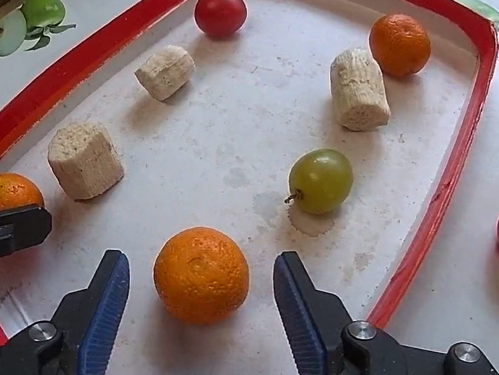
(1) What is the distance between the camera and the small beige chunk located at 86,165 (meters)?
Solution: 0.161 meters from the camera.
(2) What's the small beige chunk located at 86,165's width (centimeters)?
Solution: Approximately 3.0 centimeters.
